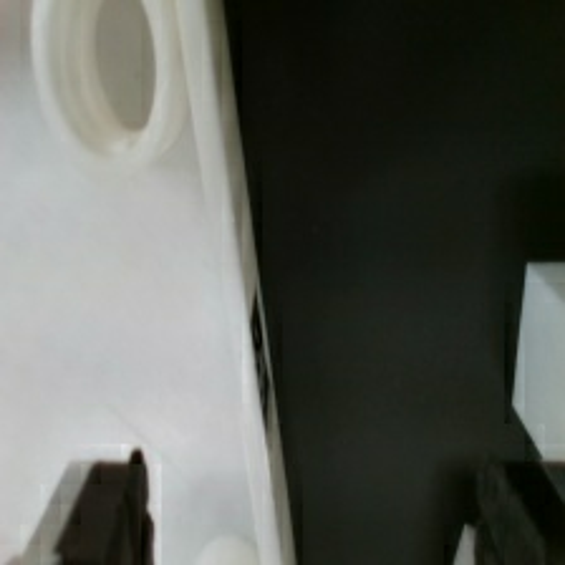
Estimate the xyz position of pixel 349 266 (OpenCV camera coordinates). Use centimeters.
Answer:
(2.1, -0.2, 13.5)

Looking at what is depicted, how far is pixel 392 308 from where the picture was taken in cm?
13.8

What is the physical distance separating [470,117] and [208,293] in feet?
0.298

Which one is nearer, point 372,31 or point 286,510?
point 372,31

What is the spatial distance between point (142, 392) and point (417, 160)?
0.105 metres

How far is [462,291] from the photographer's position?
0.136 meters

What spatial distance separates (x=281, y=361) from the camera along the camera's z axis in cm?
14.2

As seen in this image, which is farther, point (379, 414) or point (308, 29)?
point (379, 414)

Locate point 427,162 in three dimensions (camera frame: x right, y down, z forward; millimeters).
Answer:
(45, -21, 128)

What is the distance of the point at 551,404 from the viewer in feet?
0.410

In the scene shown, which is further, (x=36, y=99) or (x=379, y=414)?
(x=379, y=414)

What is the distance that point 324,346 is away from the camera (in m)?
0.141

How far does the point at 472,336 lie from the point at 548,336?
0.073ft

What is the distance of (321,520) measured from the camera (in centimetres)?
15.4

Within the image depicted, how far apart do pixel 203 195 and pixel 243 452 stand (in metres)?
0.056

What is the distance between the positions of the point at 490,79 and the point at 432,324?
0.048 meters

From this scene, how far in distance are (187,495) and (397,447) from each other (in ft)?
0.261

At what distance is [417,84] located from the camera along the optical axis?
0.124 metres

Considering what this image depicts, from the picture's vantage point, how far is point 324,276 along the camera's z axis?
135 millimetres

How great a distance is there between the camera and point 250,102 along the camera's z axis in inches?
4.92

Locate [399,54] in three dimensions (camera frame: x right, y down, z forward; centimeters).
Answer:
(3.5, -3.8, 12.2)
